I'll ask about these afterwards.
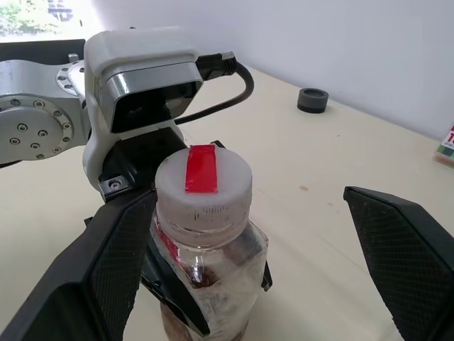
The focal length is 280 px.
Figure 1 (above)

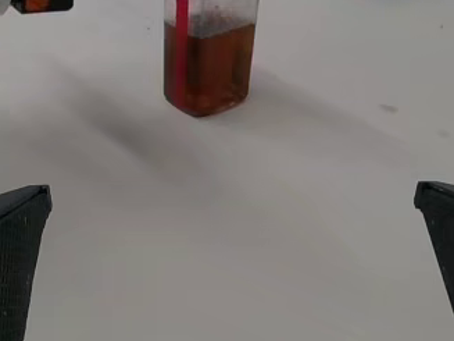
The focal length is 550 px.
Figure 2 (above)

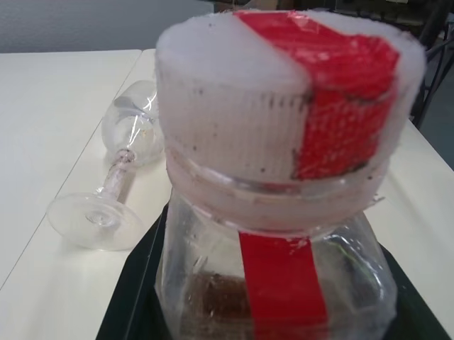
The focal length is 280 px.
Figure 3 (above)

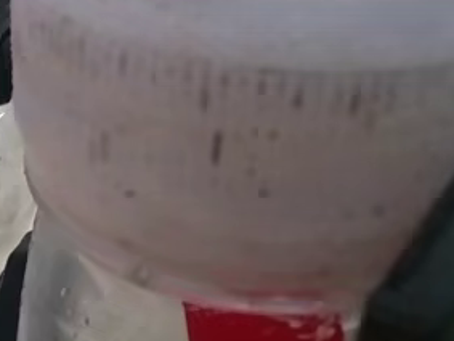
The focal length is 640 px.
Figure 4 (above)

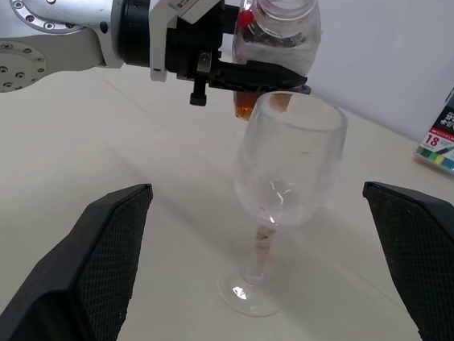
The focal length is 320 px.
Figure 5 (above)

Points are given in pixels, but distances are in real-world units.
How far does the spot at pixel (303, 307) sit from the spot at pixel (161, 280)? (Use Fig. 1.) Measured in 3D, the distance from the spot at pixel (161, 280) to the spot at pixel (303, 307) is 18.3 centimeters.
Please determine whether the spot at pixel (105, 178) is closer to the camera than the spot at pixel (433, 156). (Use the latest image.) Yep.
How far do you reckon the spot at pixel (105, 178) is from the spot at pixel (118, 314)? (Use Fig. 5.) The segment joining the spot at pixel (105, 178) and the spot at pixel (118, 314) has a length of 31.8 centimeters.
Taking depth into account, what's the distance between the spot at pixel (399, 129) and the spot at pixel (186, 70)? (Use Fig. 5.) Going straight from the spot at pixel (399, 129) to the spot at pixel (186, 70) covers 53.3 centimeters.
